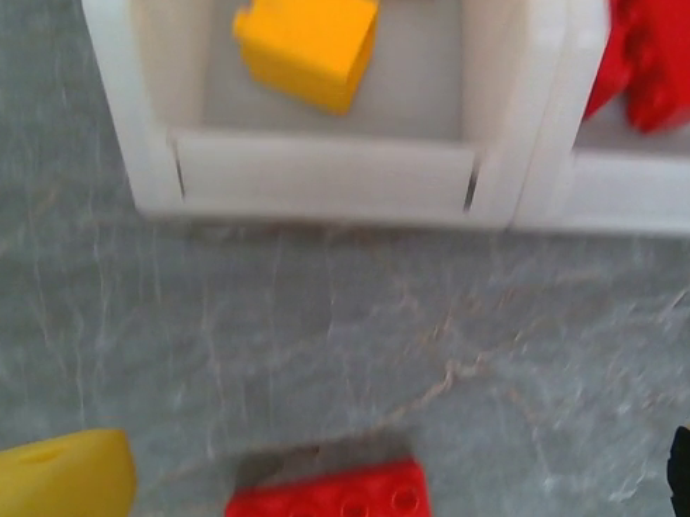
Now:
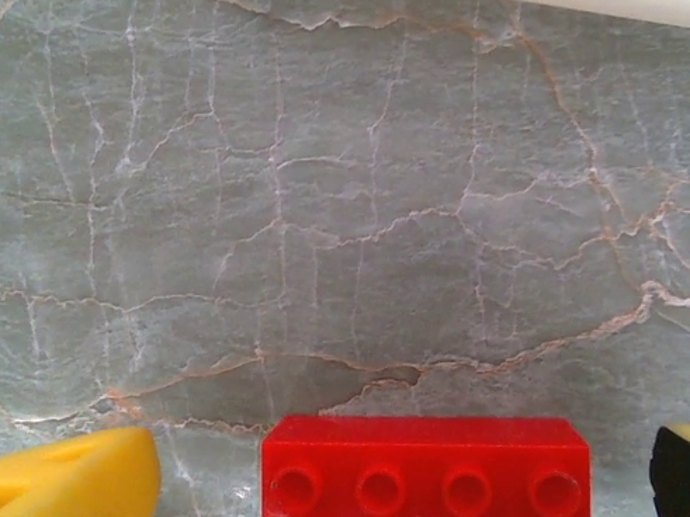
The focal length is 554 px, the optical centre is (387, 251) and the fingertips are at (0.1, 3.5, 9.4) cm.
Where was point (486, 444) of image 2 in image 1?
[363, 479]
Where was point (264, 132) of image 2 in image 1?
[197, 307]
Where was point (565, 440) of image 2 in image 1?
[410, 468]
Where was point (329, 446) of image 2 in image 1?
[268, 503]
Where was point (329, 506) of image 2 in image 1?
out of view
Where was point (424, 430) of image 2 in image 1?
[325, 481]
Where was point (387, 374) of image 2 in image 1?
[297, 451]
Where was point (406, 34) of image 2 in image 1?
[281, 233]
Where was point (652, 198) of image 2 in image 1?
[442, 312]
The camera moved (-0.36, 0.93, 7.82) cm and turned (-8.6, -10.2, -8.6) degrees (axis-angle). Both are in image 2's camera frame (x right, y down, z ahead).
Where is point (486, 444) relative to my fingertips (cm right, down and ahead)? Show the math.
In image 1: (363, 479)
Lens distortion: small
Without the rotation = (363, 479) rotated by (8.6, 10.2, 8.6) degrees = (434, 389)
Parallax in y = 389 - 444 = -55 px
Pixels from centre = 389 - 251 = 138 px
Depth = (focal length * move down - pixels from centre * move ahead) / parallax = (554 * 0.93 - 138 * 7.82) / (-55) = (515.22 - 1079.16) / (-55) = -563.94 / (-55) = 10.3 cm
Right of the camera = (x - centre x) * depth / focal length = (486 - 387) * 10.3 / 554 = 1.8 cm
Down from the camera = (y - centre y) * depth / focal length = (444 - 251) * 10.3 / 554 = 3.6 cm
Offset = (right, down, depth) - fingertips = (1.8, 3.6, 10.3) - (0.1, 3.5, 9.4) = (1.7, 0.1, 0.9) cm
Is that point where the fingertips would close? maybe
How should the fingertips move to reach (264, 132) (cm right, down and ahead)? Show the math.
In image 1: (197, 307)
Lens distortion: small
Without the rotation = (197, 307) rotated by (8.6, 10.2, 8.6) degrees = (302, 203)
Parallax in y = 203 - 132 = 71 px
Pixels from centre = 203 - 251 = -48 px
Depth = (focal length * move down - pixels from centre * move ahead) / parallax = (554 * 0.93 - (-48) * 7.82) / 71 = (515.22 - (-375.36)) / 71 = 890.58 / 71 = 12.5 cm
Right of the camera = (x - centre x) * depth / focal length = (264 - 387) * 12.5 / 554 = -2.8 cm
Down from the camera = (y - centre y) * depth / focal length = (132 - 251) * 12.5 / 554 = -2.7 cm
Offset = (right, down, depth) - fingertips = (-2.8, -2.7, 12.5) - (0.1, 3.5, 9.4) = (-2.9, -6.2, 3.1) cm
Is that point where the fingertips would close? no
